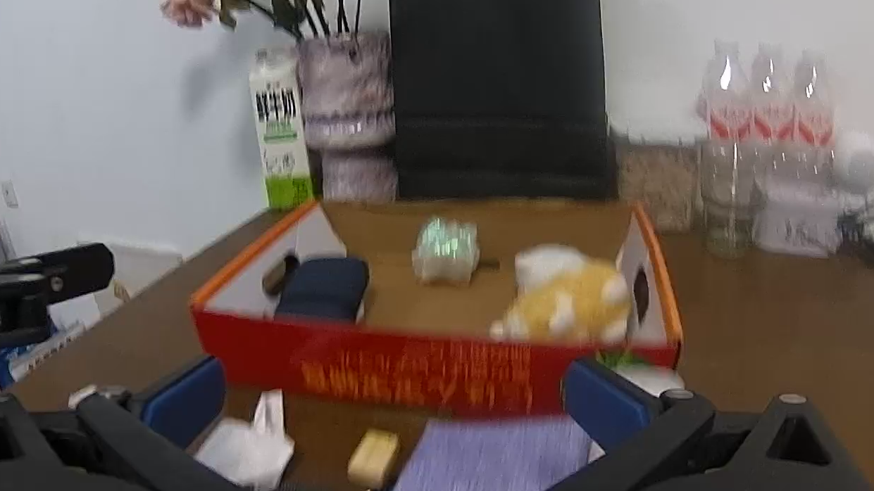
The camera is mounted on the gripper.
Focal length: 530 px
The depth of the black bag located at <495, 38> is 55.2 cm.
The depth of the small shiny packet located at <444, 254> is 47.1 cm.
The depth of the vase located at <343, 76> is 62.7 cm.
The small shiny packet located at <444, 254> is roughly 5.9 cm across.
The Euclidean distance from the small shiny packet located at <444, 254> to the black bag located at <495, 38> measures 26.1 cm.
